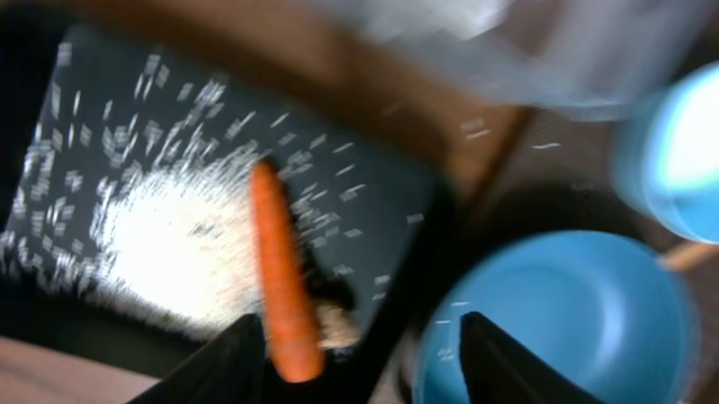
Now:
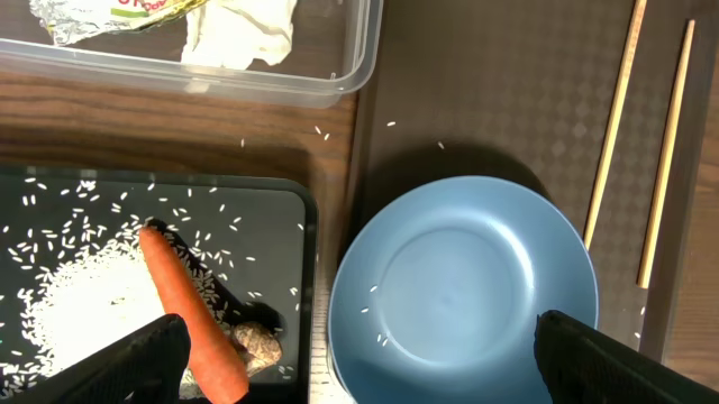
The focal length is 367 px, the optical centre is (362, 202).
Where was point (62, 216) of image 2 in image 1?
[176, 112]
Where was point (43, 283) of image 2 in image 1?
[129, 183]
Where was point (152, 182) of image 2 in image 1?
[287, 111]
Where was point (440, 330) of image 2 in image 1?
hidden
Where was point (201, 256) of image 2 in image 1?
[307, 211]
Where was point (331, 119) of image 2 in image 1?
[492, 119]
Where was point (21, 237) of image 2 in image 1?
[123, 120]
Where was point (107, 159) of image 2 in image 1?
[244, 69]
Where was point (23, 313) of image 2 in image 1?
[97, 207]
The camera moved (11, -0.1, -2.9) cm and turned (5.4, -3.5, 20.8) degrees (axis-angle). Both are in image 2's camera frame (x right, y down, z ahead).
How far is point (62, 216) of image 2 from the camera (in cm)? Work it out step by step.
Same point in image 1: (176, 112)
Lens distortion: small
With the camera's turn undone = (176, 112) rotated by (-5.4, 3.5, -20.8) degrees = (192, 214)
Parallax in x = 192 - 62 = 130 px
Pixels from centre = 192 - 362 = -170 px
Depth = (focal length × move right - pixels from centre × move ahead) / parallax = (367 × 11 - (-170) × (-2.9)) / 130 = (4037 - 493) / 130 = 3544 / 130 = 27.3 cm
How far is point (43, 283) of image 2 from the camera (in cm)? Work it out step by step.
Same point in image 1: (129, 183)
Lens distortion: small
With the camera's turn undone = (129, 183) rotated by (-5.4, 3.5, -20.8) degrees = (171, 295)
Parallax in x = 171 - 43 = 128 px
Pixels from centre = 171 - 362 = -191 px
Depth = (focal length × move right - pixels from centre × move ahead) / parallax = (367 × 11 - (-191) × (-2.9)) / 128 = (4037 - 553.9) / 128 = 3483.1 / 128 = 27.2 cm
